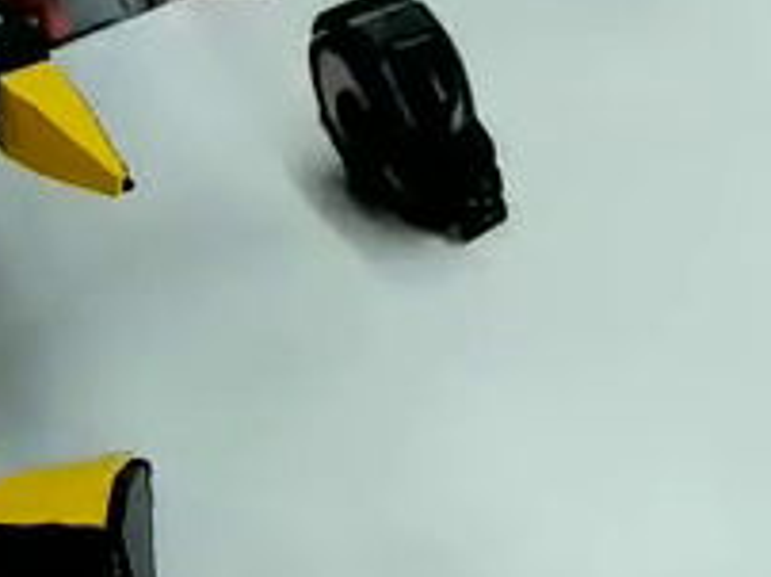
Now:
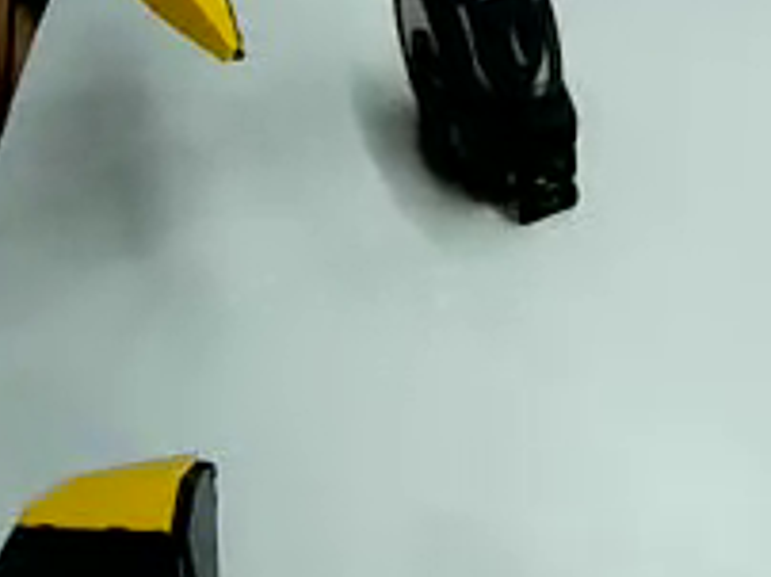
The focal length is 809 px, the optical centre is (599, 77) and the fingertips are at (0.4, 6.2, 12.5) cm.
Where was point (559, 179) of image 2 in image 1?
[489, 198]
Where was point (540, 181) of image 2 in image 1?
[472, 202]
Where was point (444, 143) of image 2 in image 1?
[381, 183]
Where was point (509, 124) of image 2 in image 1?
[438, 156]
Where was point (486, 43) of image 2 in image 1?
[411, 88]
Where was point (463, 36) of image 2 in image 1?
[388, 86]
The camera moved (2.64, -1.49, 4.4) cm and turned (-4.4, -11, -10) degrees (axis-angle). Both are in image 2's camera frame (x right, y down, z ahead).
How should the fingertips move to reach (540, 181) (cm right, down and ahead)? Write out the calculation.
Same point in image 1: (472, 202)
Lens distortion: small
Corrected for the turn = (472, 202) rotated by (4.4, 11, 10) degrees = (614, 128)
Shift in x = 614 - 540 = 74 px
Pixels from centre = 614 - 599 = 15 px
Depth = (focal length · move right - pixels from centre · move ahead) / shift = (809 · 2.64 - 15 · 4.4) / 74 = (2135.76 - 66) / 74 = 2069.76 / 74 = 28.0 cm
Right of the camera = (x - centre x) · depth / focal length = (540 - 599) · 28.0 / 809 = -2.0 cm
Down from the camera = (y - centre y) · depth / focal length = (181 - 77) · 28.0 / 809 = 3.6 cm
Offset = (right, down, depth) - fingertips = (-2.0, 3.6, 28.0) - (0.4, 6.2, 12.5) = (-2.4, -2.6, 15.5) cm
Is that point where the fingertips would close? no
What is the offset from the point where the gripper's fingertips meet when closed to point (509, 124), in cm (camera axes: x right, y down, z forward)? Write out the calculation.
Same point in image 1: (438, 156)
Lens distortion: small
Corrected for the turn = (438, 156) rotated by (4.4, 11, 10) degrees = (589, 78)
Shift in x = 589 - 509 = 80 px
Pixels from centre = 589 - 599 = -10 px
Depth = (focal length · move right - pixels from centre · move ahead) / shift = (809 · 2.64 - (-10) · 4.4) / 80 = (2135.76 - (-44)) / 80 = 2179.76 / 80 = 27.2 cm
Right of the camera = (x - centre x) · depth / focal length = (509 - 599) · 27.2 / 809 = -3.0 cm
Down from the camera = (y - centre y) · depth / focal length = (124 - 77) · 27.2 / 809 = 1.6 cm
Offset = (right, down, depth) - fingertips = (-3.0, 1.6, 27.2) - (0.4, 6.2, 12.5) = (-3.4, -4.6, 14.7) cm
Is that point where the fingertips would close? no
